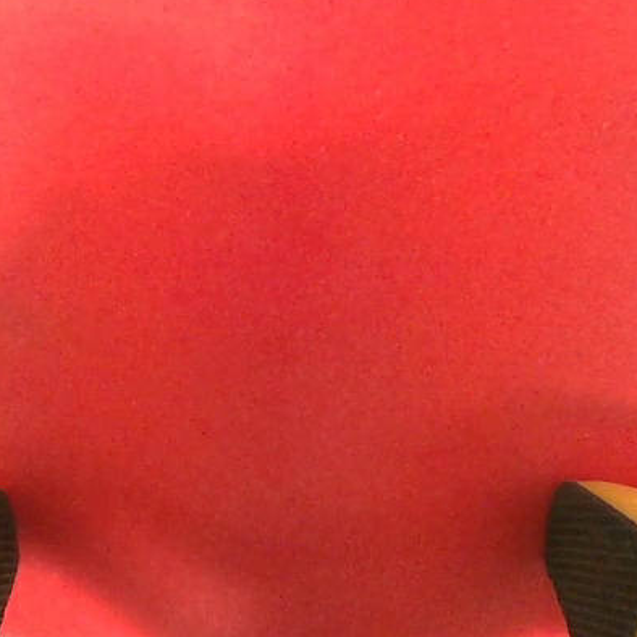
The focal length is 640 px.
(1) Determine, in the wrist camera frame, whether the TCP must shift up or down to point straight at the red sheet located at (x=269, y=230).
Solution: Up.
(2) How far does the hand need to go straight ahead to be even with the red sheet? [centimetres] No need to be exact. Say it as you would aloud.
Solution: One centimetre.
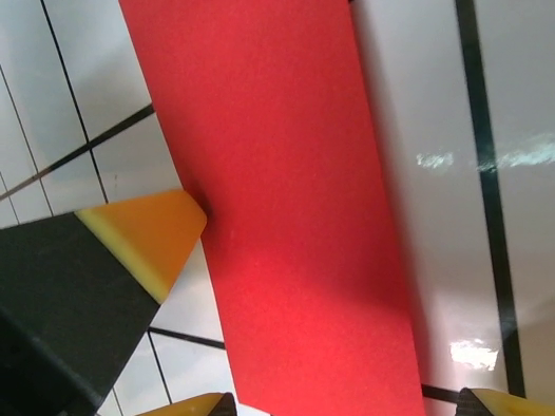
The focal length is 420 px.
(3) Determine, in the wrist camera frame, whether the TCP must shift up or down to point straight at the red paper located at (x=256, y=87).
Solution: Up.
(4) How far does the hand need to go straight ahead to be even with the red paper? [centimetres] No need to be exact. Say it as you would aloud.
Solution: Six centimetres.
